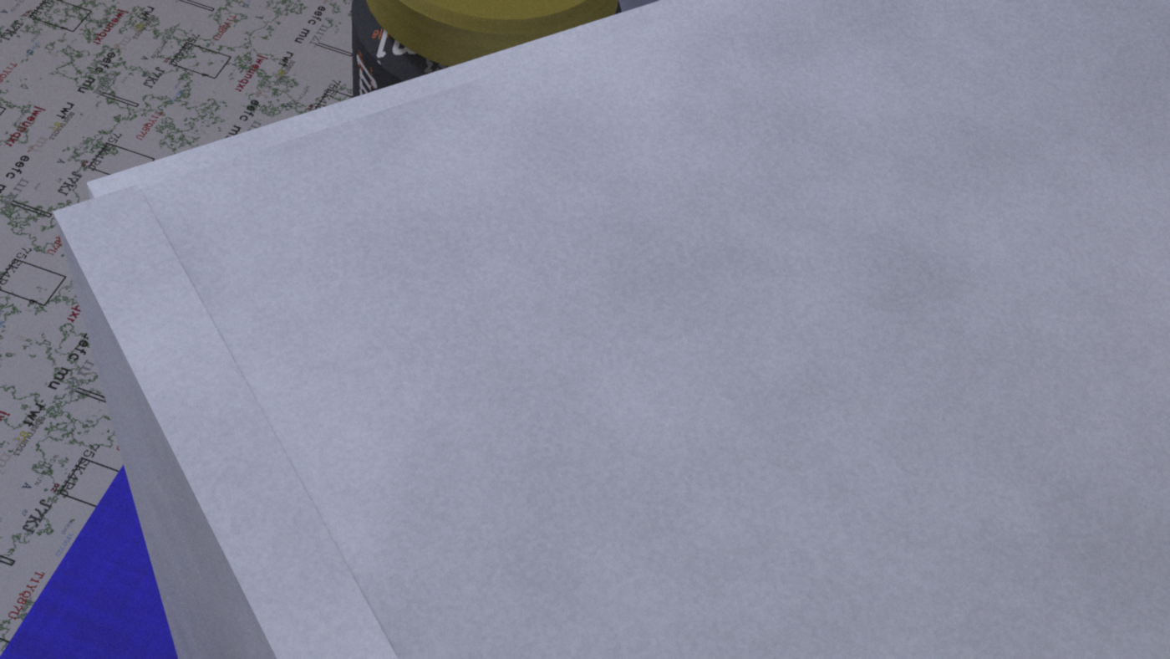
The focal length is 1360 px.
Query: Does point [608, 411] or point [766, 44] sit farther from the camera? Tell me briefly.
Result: Point [766, 44] is deeper.
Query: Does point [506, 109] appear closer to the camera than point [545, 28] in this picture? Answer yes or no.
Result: Yes.
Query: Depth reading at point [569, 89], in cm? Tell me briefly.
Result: About 20.3 cm from the camera.
